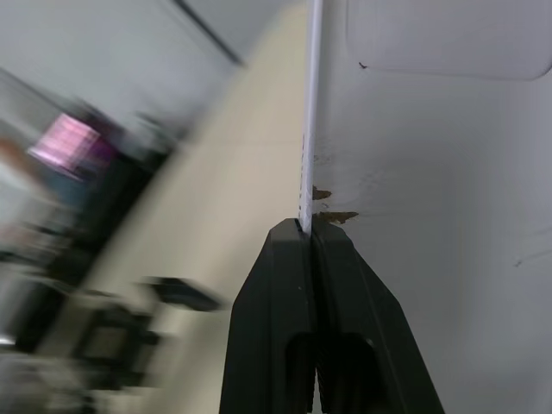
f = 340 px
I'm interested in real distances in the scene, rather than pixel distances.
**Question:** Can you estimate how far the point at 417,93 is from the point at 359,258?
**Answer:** 7.0 centimeters

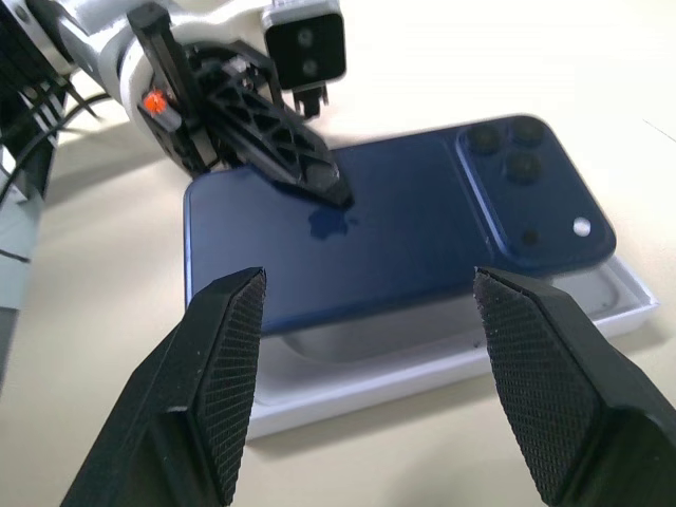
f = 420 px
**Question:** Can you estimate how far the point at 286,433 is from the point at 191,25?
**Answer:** 18.0 centimeters

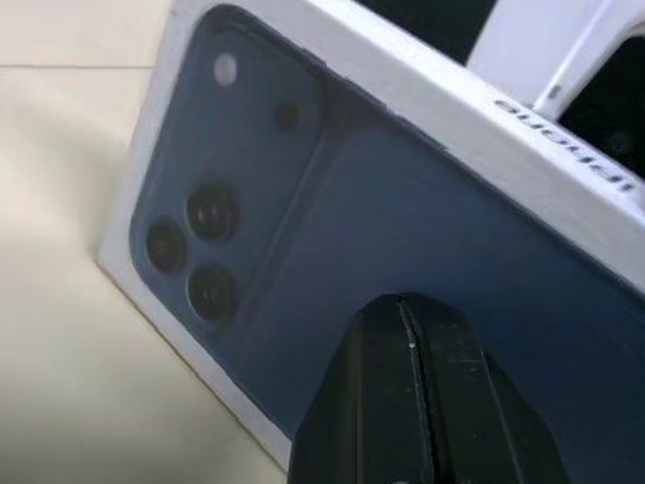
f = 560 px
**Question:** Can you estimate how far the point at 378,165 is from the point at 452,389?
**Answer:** 4.6 centimeters

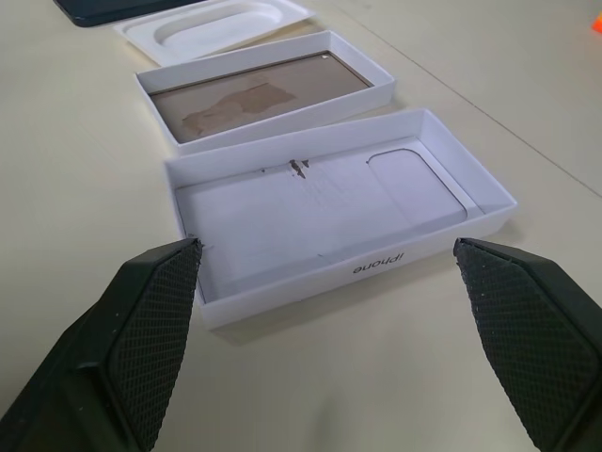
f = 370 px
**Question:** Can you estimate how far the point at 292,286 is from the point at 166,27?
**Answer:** 32.2 centimeters

